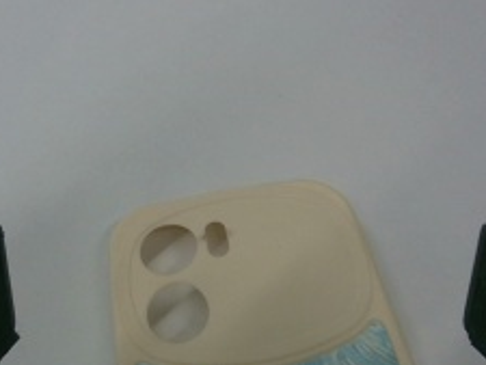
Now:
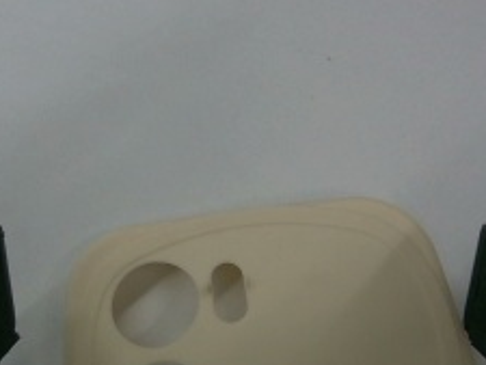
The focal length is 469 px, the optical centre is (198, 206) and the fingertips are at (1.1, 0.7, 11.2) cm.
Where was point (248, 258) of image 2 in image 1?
[229, 218]
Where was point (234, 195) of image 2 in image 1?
[220, 186]
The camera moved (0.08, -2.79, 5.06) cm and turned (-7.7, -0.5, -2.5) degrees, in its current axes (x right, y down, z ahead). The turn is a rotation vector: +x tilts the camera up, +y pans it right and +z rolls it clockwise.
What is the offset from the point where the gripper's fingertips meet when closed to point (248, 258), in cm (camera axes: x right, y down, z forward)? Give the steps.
Same point in image 1: (229, 218)
Lens distortion: small
With the camera's turn undone = (229, 218) rotated by (7.7, 0.5, 2.5) degrees = (234, 156)
Shift in y = 156 − 258 = -102 px
Pixels from centre = 156 − 206 = -50 px
Depth = (focal length × move down − pixels from centre × move ahead) ÷ shift = (469 × (-2.79) − (-50) × 5.06) ÷ (-102) = (-1308.51 − (-253)) ÷ (-102) = -1055.51 ÷ (-102) = 10.3 cm
Right of the camera = (x − centre x) × depth ÷ focal length = (248 − 198) × 10.3 ÷ 469 = 1.1 cm
Down from the camera = (y − centre y) × depth ÷ focal length = (258 − 206) × 10.3 ÷ 469 = 1.1 cm
Offset = (right, down, depth) − fingertips = (1.1, 1.1, 10.3) − (1.1, 0.7, 11.2) = (0.0, 0.4, -0.9) cm
Would the fingertips close on that exact spot? yes
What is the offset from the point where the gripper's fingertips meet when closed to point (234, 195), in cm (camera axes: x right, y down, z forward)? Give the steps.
Same point in image 1: (220, 186)
Lens distortion: small
With the camera's turn undone = (220, 186) rotated by (7.7, 0.5, 2.5) degrees = (227, 123)
Shift in y = 123 − 195 = -72 px
Pixels from centre = 123 − 206 = -83 px
Depth = (focal length × move down − pixels from centre × move ahead) ÷ shift = (469 × (-2.79) − (-83) × 5.06) ÷ (-72) = (-1308.51 − (-419.98)) ÷ (-72) = -888.53 ÷ (-72) = 12.3 cm
Right of the camera = (x − centre x) × depth ÷ focal length = (234 − 198) × 12.3 ÷ 469 = 0.9 cm
Down from the camera = (y − centre y) × depth ÷ focal length = (195 − 206) × 12.3 ÷ 469 = -0.3 cm
Offset = (right, down, depth) − fingertips = (0.9, -0.3, 12.3) − (1.1, 0.7, 11.2) = (-0.2, -1.0, 1.1) cm
Would the fingertips close on that exact spot? maybe
